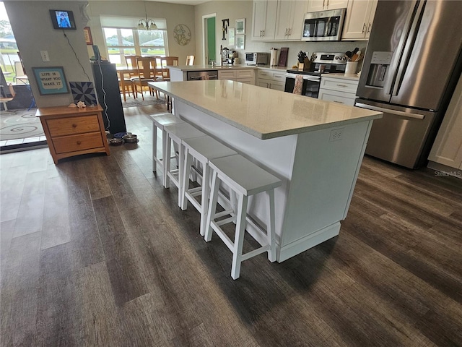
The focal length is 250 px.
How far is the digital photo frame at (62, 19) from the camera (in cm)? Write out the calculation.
Endpoints: (51, 19), (74, 19)
Actual size ≈ 25.7 cm
Size in the image = 74 - 51 = 23 px
Depth = focal length × actual size / size in the image = 250 × 25.7 / 23 = 279.3 cm
